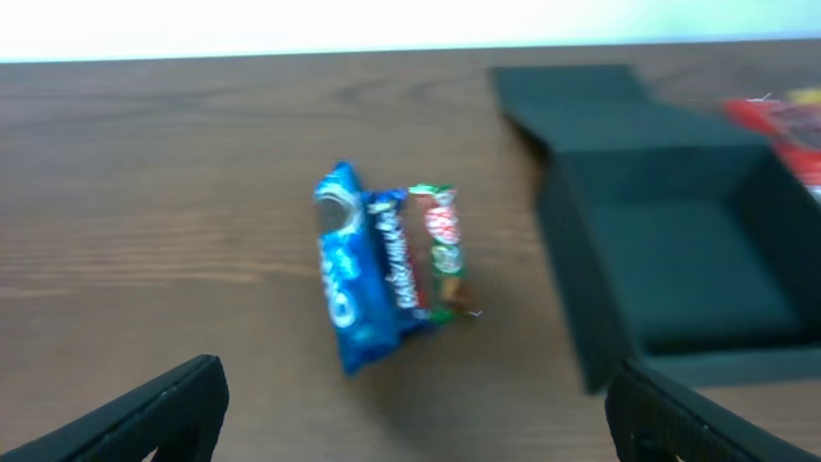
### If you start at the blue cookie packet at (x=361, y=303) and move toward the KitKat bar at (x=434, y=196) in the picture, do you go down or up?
up

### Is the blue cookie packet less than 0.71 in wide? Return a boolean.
False

